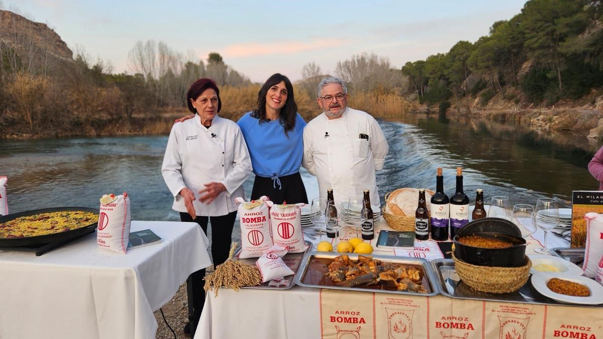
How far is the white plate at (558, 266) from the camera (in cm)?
176.0
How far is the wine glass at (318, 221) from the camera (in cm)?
241.4
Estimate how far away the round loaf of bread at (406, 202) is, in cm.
248.6
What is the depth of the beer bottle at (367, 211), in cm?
223.2
